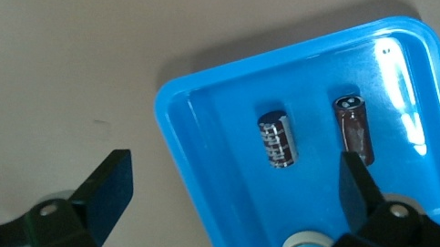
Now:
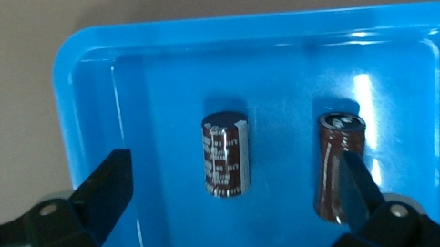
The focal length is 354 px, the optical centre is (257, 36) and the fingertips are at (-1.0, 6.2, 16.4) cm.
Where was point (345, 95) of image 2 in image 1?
[348, 82]
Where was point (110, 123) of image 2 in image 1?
[196, 137]
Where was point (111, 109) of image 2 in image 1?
[195, 127]
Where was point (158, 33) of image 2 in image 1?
[217, 75]
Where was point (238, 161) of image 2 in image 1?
[286, 142]
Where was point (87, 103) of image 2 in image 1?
[180, 128]
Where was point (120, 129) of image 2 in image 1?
[203, 139]
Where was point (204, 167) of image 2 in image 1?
[266, 151]
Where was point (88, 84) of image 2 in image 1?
[178, 115]
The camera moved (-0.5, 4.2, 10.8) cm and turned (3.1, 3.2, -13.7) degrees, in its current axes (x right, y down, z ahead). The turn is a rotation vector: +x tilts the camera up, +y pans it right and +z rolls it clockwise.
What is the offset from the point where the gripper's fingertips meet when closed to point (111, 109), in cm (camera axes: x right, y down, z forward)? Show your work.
In image 1: (195, 127)
Lens distortion: small
Corrected for the turn = (195, 127) rotated by (-3.1, -3.2, 13.7) degrees = (151, 129)
Parallax in x = 151 - 111 = 40 px
Pixels from centre = 151 - 257 = -106 px
Depth = (focal length · move right - pixels from centre · move ahead) / parallax = (354 · (-0.5) - (-106) · 10.8) / 40 = (-177 - (-1144.8)) / 40 = 967.8 / 40 = 24.2 cm
Right of the camera = (x - centre x) · depth / focal length = (111 - 257) · 24.2 / 354 = -10.0 cm
Down from the camera = (y - centre y) · depth / focal length = (109 - 36) · 24.2 / 354 = 5.0 cm
From the fingertips = (right, down, depth) - fingertips = (-10.0, 5.0, 24.2) - (-1.0, 6.2, 16.4) = (-9.0, -1.2, 7.8) cm
If I closed now, would that point be between the fingertips? no
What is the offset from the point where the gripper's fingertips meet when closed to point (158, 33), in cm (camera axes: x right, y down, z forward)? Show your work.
In image 1: (217, 75)
Lens distortion: small
Corrected for the turn = (217, 75) rotated by (-3.1, -3.2, 13.7) degrees = (186, 82)
Parallax in y = 82 - 33 = 49 px
Pixels from centre = 82 - 36 = 46 px
Depth = (focal length · move down - pixels from centre · move ahead) / parallax = (354 · 4.2 - 46 · 10.8) / 49 = (1486.8 - 496.8) / 49 = 990 / 49 = 20.2 cm
Right of the camera = (x - centre x) · depth / focal length = (158 - 257) · 20.2 / 354 = -5.6 cm
Down from the camera = (y - centre y) · depth / focal length = (33 - 36) · 20.2 / 354 = -0.2 cm
From the fingertips = (right, down, depth) - fingertips = (-5.6, -0.2, 20.2) - (-1.0, 6.2, 16.4) = (-4.6, -6.4, 3.8) cm
If I closed now, would that point be between the fingertips? no
